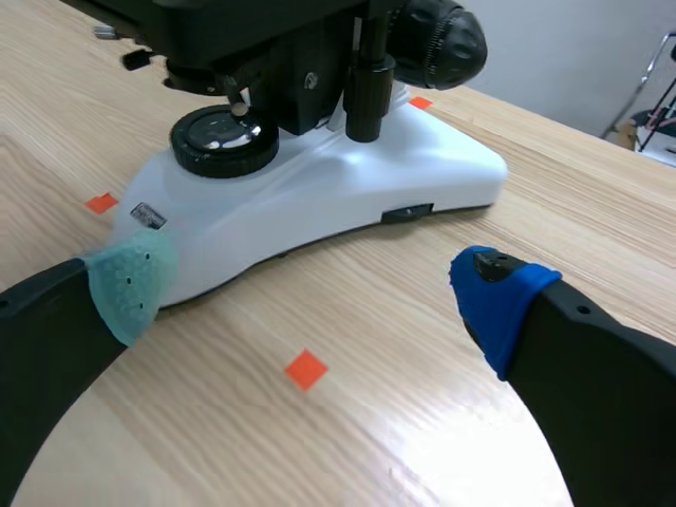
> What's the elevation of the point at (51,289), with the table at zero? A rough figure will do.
approximately 16 centimeters
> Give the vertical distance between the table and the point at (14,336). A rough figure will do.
approximately 16 centimeters
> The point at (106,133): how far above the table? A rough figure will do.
approximately 0 centimeters
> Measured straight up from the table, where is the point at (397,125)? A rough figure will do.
approximately 6 centimeters
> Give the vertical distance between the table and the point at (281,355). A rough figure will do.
approximately 0 centimeters
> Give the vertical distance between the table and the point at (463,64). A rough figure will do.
approximately 12 centimeters
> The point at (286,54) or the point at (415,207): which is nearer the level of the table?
the point at (415,207)
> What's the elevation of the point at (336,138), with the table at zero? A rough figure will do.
approximately 7 centimeters
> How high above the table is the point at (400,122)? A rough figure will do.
approximately 6 centimeters
